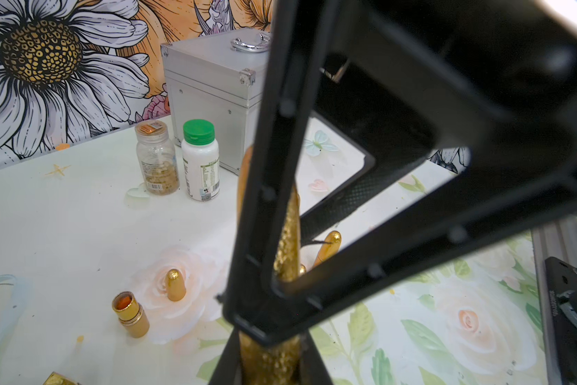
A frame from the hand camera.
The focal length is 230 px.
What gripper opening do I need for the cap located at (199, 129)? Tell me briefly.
It measures about 0.038 metres.
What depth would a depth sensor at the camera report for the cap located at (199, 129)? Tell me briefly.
Estimated at 0.306 metres.
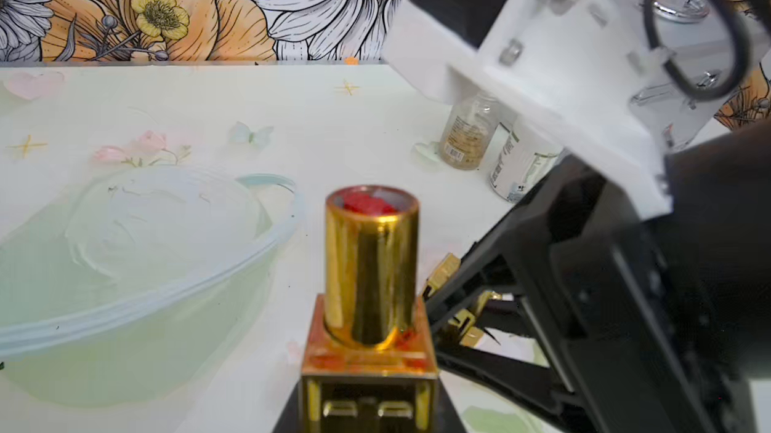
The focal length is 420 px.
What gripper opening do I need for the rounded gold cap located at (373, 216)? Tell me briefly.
It measures about 0.016 metres.
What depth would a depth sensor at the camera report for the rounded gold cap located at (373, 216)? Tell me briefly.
Estimated at 0.068 metres.
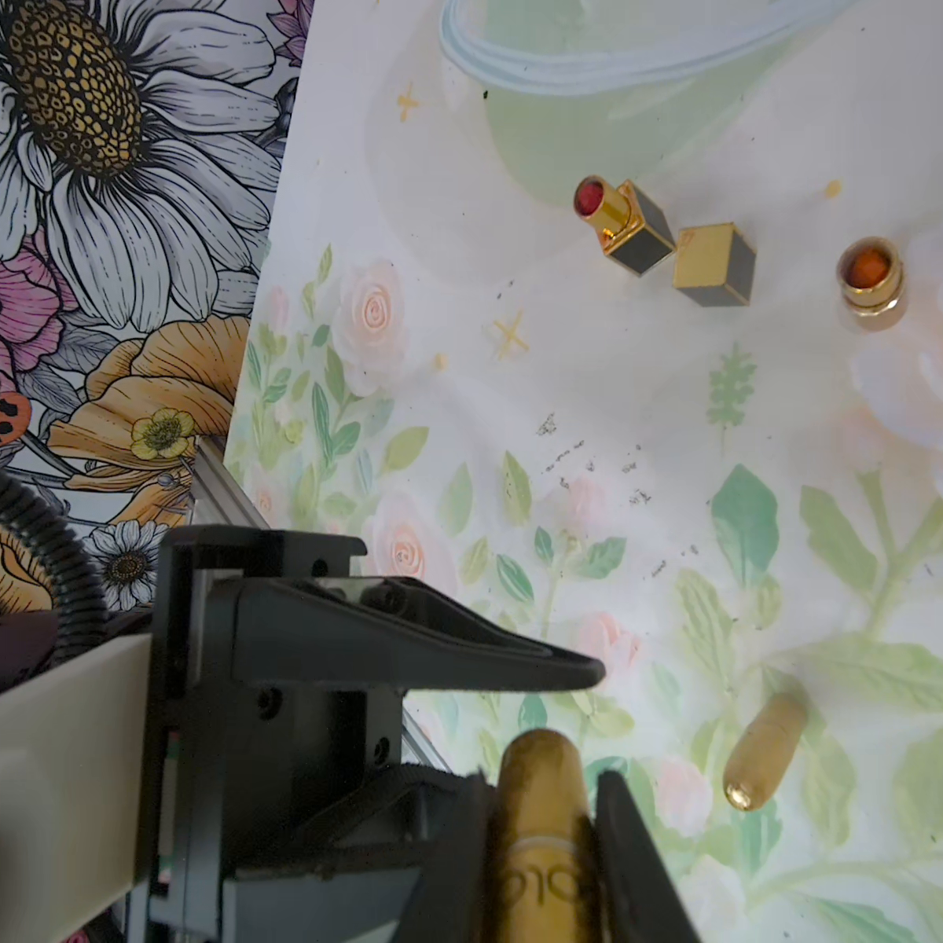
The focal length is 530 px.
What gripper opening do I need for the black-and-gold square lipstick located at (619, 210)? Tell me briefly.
It measures about 0.030 metres.
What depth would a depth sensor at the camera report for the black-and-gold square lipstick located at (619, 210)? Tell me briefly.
Estimated at 0.229 metres.
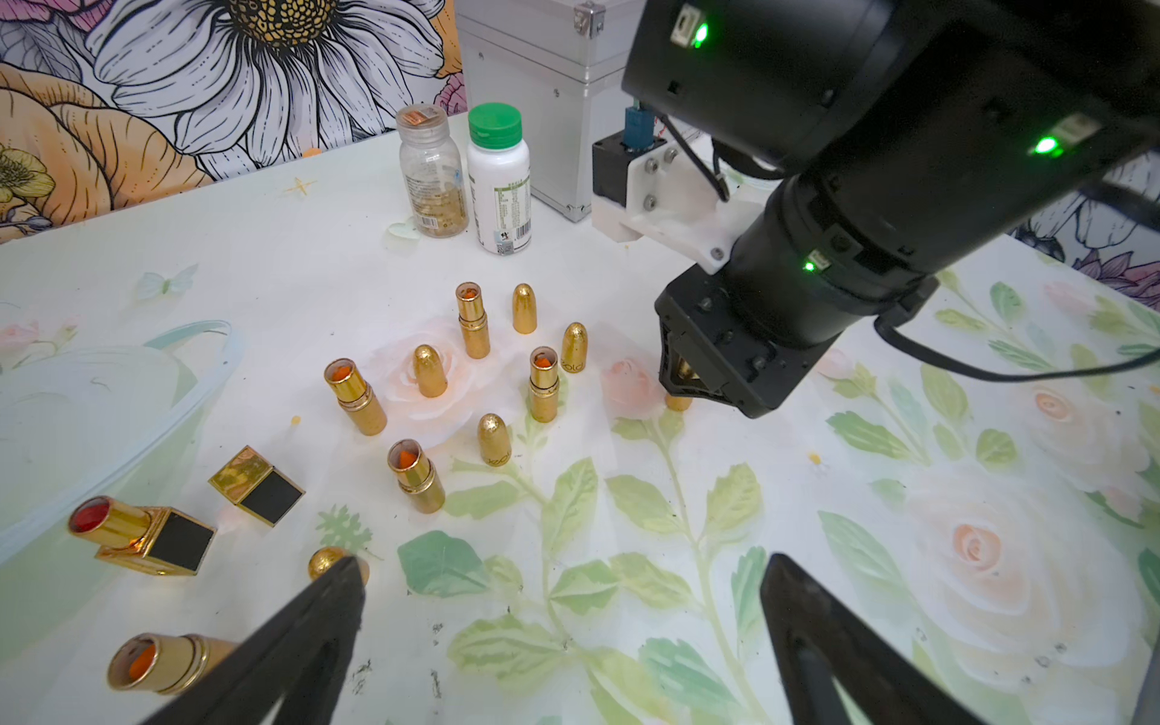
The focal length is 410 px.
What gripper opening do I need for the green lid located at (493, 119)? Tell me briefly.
It measures about 0.038 metres.
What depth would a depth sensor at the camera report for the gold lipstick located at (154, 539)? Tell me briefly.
Estimated at 0.197 metres.
